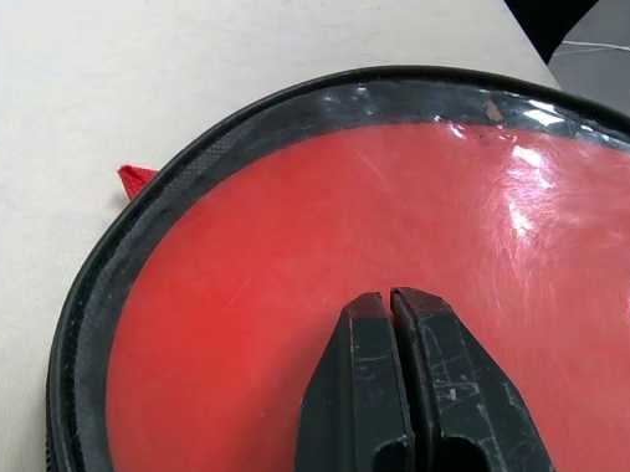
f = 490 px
<question>Quick one: depth of the spot at (460, 379)?
1: 11.5 centimetres
2: 6.6 centimetres</question>
<answer>2</answer>
<question>I'd like the distance from the camera to the spot at (368, 339).
1: 5.3 centimetres
2: 7.5 centimetres
3: 3.8 centimetres
4: 10.5 centimetres</question>
<answer>2</answer>
<question>What's the distance to the spot at (607, 308) from the camera position?
1: 5.3 centimetres
2: 11.7 centimetres</question>
<answer>2</answer>
<question>Work out whether the spot at (67, 370) or the spot at (34, 306) is the more distant one.
1: the spot at (34, 306)
2: the spot at (67, 370)</question>
<answer>1</answer>
<question>Of the two, the spot at (249, 322) and the spot at (136, 118), which is closest to the camera?
1: the spot at (249, 322)
2: the spot at (136, 118)</question>
<answer>1</answer>
